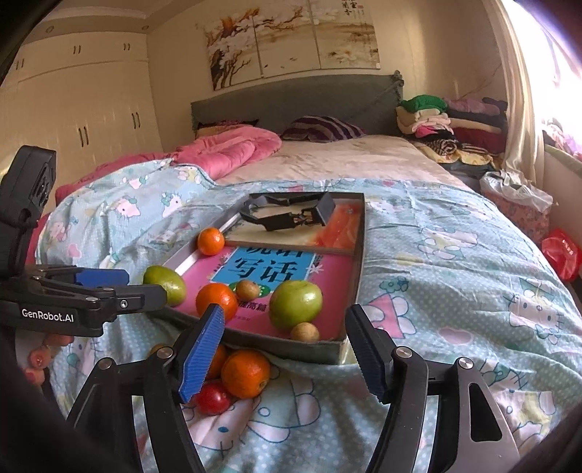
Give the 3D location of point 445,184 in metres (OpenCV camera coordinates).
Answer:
(0.398, -0.163, 0.448)

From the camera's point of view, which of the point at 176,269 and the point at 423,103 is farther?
the point at 423,103

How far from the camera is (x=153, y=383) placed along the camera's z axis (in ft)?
0.180

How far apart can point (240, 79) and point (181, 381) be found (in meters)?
2.667

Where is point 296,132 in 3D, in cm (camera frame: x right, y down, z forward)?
(6.8, -89.1, 155.6)

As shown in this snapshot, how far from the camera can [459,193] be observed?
41.0 cm

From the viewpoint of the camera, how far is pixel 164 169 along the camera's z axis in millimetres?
592

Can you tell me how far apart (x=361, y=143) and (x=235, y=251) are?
1171 millimetres

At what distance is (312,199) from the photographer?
0.399 metres

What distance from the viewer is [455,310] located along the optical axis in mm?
169

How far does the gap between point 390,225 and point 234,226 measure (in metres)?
0.251

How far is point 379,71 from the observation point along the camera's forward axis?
152.2cm

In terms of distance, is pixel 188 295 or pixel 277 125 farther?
pixel 277 125

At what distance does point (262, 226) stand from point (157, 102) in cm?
317.1

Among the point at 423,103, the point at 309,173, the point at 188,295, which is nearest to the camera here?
the point at 188,295

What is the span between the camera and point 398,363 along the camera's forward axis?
0.067 m

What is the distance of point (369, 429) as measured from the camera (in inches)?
3.98

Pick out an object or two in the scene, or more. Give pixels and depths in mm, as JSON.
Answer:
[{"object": "green headboard", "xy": [291, 106], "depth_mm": 1795}, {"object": "bed", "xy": [455, 262], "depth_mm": 215}]
